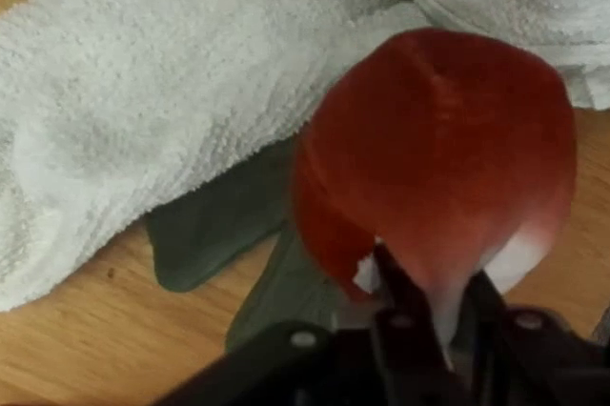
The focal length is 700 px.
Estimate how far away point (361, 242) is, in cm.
15.9
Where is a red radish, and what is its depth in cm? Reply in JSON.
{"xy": [435, 127], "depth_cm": 15.5}
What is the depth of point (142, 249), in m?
0.283
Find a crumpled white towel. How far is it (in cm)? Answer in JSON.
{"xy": [68, 116], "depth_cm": 22.7}
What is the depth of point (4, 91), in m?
0.236
